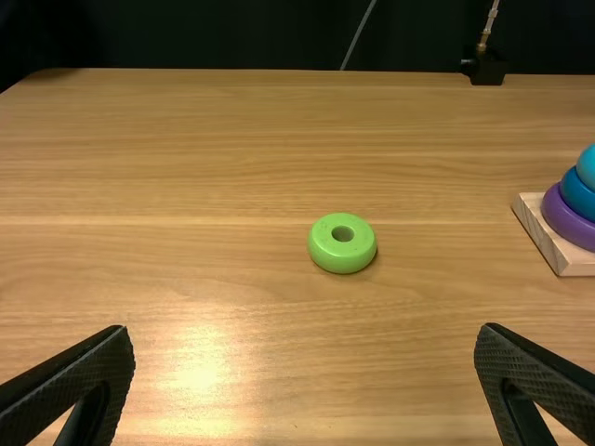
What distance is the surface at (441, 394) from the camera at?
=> 20.6 centimeters
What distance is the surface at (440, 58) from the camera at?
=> 58.1 centimeters
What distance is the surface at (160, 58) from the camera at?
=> 56.9 centimeters
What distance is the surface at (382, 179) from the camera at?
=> 36.1 centimeters
